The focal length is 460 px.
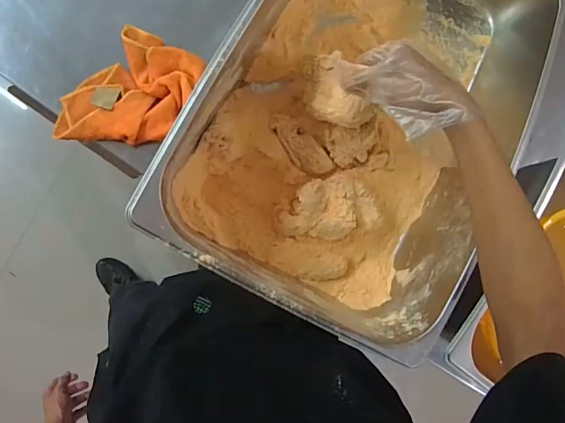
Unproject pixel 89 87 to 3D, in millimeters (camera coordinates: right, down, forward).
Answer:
(-230, -148, 497)

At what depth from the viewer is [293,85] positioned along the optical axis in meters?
0.556

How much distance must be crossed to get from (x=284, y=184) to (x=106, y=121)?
22.2 centimetres

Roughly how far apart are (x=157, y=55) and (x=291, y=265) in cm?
29.2

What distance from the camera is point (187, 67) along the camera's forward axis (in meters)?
0.510

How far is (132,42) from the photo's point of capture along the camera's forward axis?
1.655 ft

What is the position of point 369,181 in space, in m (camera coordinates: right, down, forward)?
(0.108, -0.036, 0.555)

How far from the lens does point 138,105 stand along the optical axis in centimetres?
49.9

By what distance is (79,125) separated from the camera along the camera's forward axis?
0.499 metres

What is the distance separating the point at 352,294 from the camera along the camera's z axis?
54.7 centimetres

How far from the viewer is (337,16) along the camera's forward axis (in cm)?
55.2

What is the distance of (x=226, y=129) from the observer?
0.476m

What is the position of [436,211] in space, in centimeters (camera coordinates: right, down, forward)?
(18.9, 0.1, 53.7)

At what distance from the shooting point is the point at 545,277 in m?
0.334
